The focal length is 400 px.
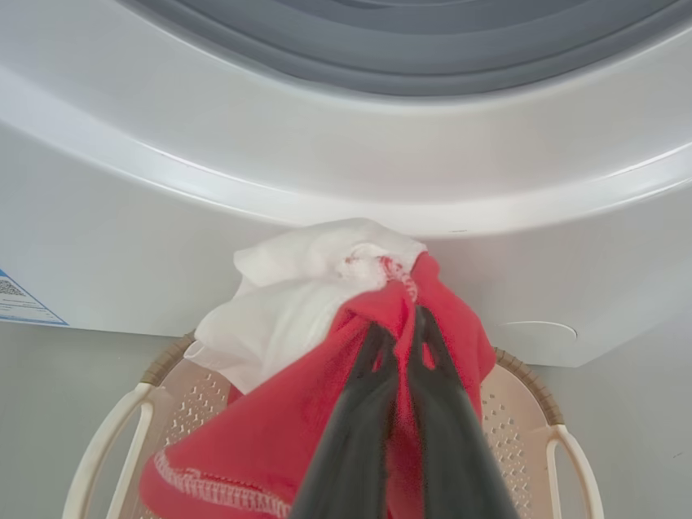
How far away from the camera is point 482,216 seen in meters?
0.235

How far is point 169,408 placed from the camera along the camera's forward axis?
300 millimetres

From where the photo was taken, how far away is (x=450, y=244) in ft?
0.823

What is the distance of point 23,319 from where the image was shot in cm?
40.3

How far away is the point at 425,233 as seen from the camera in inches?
9.55
